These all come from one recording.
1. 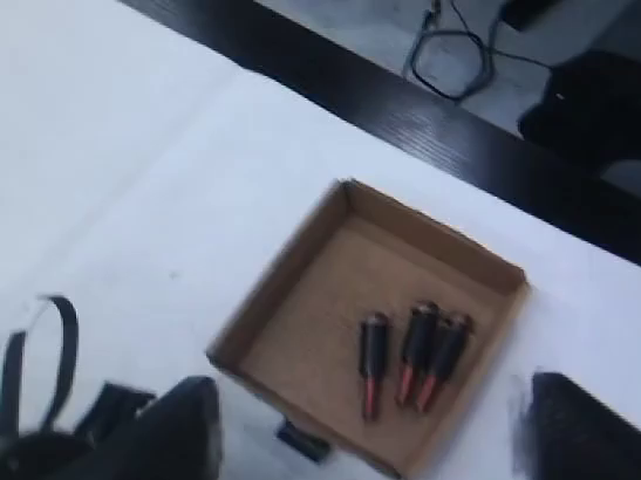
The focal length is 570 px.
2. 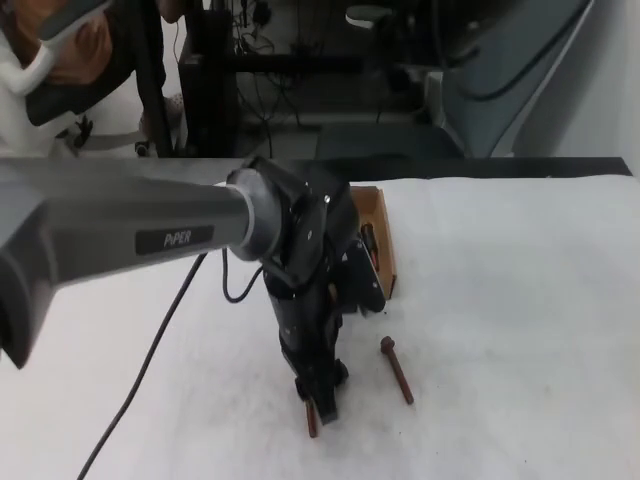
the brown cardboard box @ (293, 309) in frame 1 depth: 40.7 centimeters.
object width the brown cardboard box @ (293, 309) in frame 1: 15.4 centimeters.
